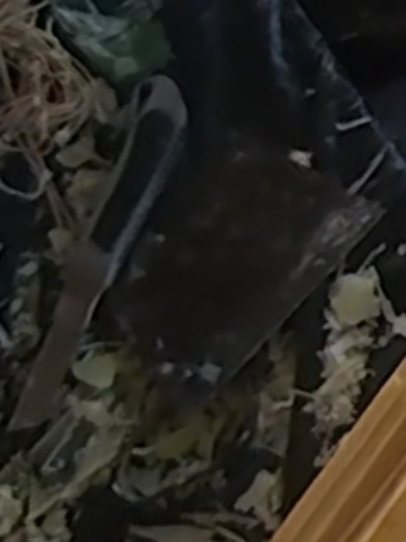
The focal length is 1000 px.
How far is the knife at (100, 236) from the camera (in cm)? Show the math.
Edge pixels: (172, 79), (33, 426)
True size across the line of sight ~ 20.4 cm
Size in pixels = sqrt((172 - 33)**2 + (426 - 79)**2) = 374 px
Distance = focal length * true size / size in pixels = 1000 * 20.4 / 374 = 54.5 cm
